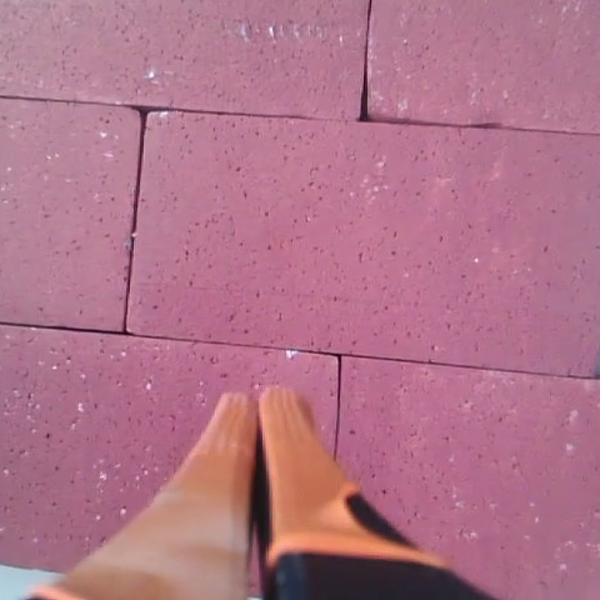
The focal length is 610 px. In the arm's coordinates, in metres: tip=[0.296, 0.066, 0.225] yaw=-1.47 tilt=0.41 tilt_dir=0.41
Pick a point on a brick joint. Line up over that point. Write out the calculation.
Brick joint: at (338, 389)
Going straight down, the gripper lands at: (306, 350)
Error right in the image ≈ 0.016 m
Error up in the image ≈ -0.019 m
Image right, in the arm's axes = (cos(yaw), sin(yaw)) = (cos(-1.47), sin(-1.47)) = (0.101, -0.995)
Image up, in the arm's axes = (-sin(yaw), cos(yaw)) = (0.995, 0.101)
Move = error right · image right + error up · image up = 0.016 · (0.101, -0.995) + (-0.019) · (0.995, 0.101) = (-0.017, -0.018) m
New position = tip + move = (0.296, 0.066) + (-0.017, -0.018) = (0.279, 0.048) m
Length of the move = √((-0.017)² + (-0.018)²) = 0.025 m
Lined up already (within 0.02 m)? 0.025 ≥ 0.02, so no
